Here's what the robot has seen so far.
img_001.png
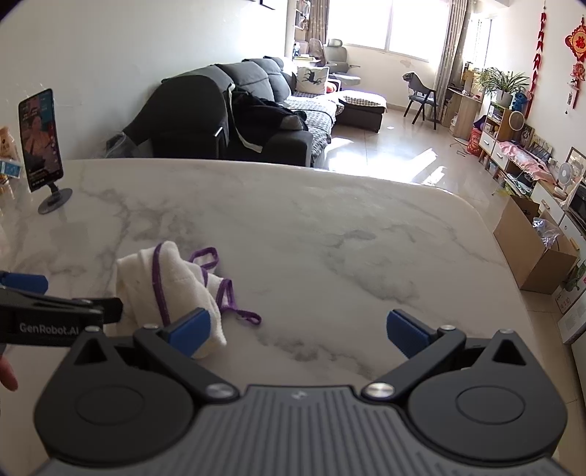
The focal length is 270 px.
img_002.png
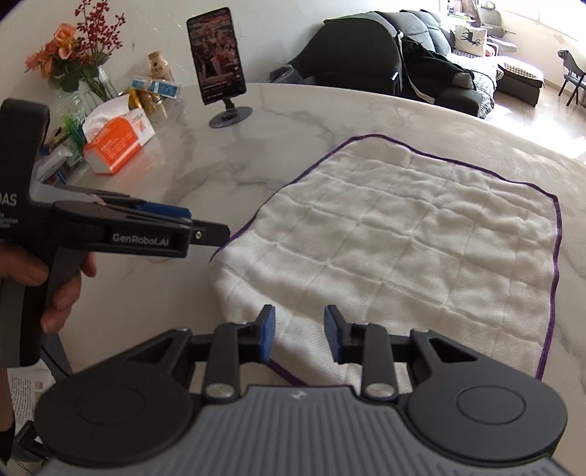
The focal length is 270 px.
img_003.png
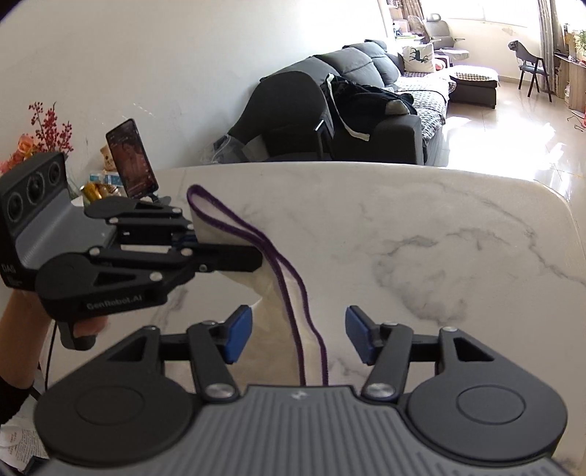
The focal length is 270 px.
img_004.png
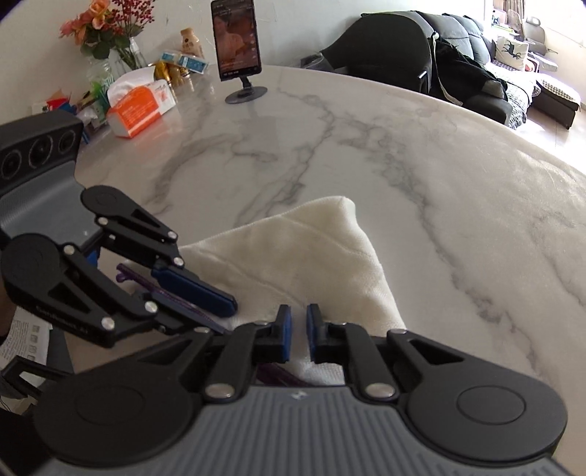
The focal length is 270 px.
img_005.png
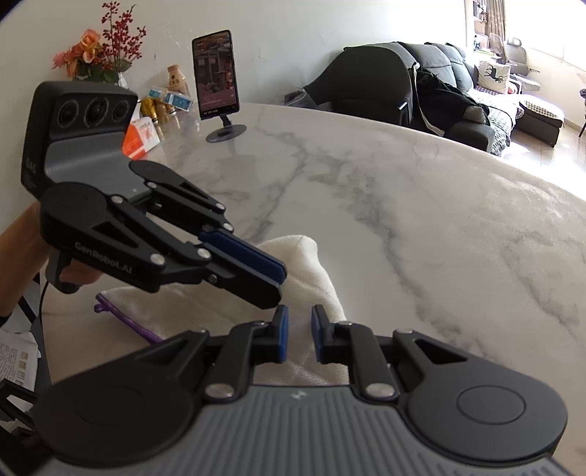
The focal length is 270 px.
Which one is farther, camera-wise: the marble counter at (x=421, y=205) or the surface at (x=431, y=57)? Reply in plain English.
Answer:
That's the surface at (x=431, y=57).
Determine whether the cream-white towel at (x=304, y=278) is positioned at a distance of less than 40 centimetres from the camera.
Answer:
yes
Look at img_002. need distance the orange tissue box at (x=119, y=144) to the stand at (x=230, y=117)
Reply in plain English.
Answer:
About 21.9 centimetres apart.
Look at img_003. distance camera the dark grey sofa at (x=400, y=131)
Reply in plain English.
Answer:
Close to 97.8 centimetres.
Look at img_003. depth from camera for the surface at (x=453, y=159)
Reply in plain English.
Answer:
The surface at (x=453, y=159) sits about 166.5 centimetres away.
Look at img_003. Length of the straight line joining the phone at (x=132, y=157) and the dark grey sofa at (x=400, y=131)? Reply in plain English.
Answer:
About 94.4 centimetres, straight-line.
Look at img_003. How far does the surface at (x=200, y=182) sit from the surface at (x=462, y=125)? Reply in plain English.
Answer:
I get 239.9 centimetres.
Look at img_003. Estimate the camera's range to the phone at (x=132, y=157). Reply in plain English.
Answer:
I'd say 45.4 centimetres.
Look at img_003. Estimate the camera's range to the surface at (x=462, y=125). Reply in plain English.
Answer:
199.3 centimetres, roughly.
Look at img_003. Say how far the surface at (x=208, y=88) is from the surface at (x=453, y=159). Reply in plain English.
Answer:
Just about 163.3 centimetres.
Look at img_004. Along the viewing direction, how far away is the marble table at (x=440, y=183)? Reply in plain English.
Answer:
Close to 24.0 centimetres.
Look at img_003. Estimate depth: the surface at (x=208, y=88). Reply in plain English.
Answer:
Maybe 104.9 centimetres.
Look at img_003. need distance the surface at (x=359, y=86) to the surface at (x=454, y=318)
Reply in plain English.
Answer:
124.1 centimetres
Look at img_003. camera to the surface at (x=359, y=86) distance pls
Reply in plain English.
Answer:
I'd say 112.3 centimetres.
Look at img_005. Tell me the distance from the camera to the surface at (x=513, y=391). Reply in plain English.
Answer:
It's 4.3 centimetres away.
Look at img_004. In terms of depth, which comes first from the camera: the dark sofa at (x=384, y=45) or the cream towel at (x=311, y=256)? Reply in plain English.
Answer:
Going with the cream towel.
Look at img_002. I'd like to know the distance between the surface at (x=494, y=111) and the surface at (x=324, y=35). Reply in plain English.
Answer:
Close to 184.8 centimetres.
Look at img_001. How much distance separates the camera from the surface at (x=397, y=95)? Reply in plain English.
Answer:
Estimated at 386.5 centimetres.
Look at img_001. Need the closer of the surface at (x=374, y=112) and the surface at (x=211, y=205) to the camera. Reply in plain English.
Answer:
The surface at (x=211, y=205) is closer.
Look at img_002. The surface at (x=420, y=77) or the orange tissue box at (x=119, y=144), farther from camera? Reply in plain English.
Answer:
It's the surface at (x=420, y=77).
